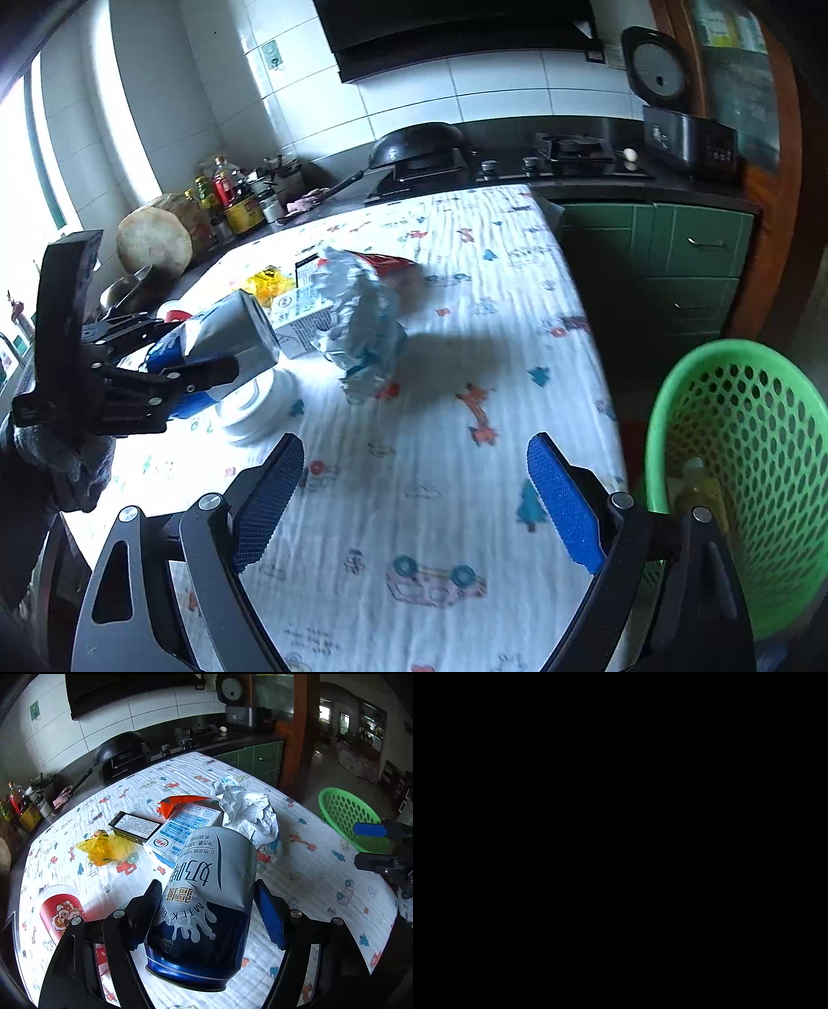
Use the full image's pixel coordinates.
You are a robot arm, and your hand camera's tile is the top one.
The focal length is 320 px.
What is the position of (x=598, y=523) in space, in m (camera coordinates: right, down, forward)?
(0.046, 0.042, 0.061)

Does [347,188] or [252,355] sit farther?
[347,188]

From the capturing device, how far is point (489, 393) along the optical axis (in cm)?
21.7

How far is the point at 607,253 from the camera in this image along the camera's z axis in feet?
2.05

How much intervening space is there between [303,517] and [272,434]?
0.08 meters

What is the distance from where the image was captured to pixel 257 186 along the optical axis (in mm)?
851

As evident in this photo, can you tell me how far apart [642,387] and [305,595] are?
45.72 inches

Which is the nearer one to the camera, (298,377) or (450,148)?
(298,377)

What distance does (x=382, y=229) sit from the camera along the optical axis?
0.50m

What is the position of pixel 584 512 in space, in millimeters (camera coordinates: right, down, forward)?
(45, 42, 67)

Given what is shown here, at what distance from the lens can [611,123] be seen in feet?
2.42

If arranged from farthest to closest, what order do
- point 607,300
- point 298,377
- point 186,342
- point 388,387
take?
point 607,300, point 298,377, point 388,387, point 186,342

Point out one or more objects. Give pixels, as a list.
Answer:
- green basket (751, 466)

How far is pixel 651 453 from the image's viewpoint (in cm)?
15.9

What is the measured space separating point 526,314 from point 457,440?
134mm

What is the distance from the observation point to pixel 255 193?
855 mm

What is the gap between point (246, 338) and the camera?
19.2 cm

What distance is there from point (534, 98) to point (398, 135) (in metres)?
0.52
